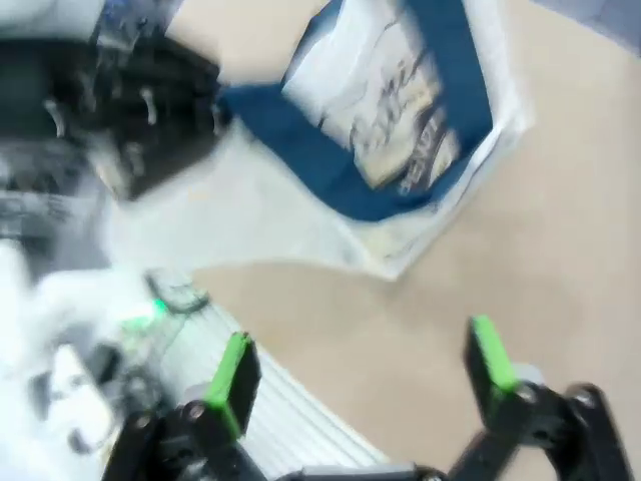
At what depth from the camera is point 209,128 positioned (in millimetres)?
179

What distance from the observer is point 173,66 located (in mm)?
163

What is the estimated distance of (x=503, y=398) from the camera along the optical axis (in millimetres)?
82

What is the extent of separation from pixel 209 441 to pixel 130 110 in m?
0.142

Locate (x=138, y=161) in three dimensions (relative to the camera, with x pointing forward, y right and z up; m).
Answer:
(0.146, -0.078, 0.039)

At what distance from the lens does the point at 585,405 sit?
0.235 feet

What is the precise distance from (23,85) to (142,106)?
0.199ft

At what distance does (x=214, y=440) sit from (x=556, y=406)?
93mm

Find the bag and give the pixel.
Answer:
[401,100]

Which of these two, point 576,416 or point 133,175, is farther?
point 133,175

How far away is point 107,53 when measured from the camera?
134mm

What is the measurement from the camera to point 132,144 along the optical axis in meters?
0.145

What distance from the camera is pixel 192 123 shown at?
0.171 meters

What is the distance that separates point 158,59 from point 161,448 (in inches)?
6.78

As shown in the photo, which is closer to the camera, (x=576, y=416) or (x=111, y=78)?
(x=576, y=416)

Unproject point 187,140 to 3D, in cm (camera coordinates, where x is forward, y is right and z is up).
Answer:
(16.8, -6.3, 5.4)

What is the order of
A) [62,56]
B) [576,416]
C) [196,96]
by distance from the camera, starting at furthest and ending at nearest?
[196,96] > [62,56] > [576,416]

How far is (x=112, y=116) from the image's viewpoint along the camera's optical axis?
0.453 ft
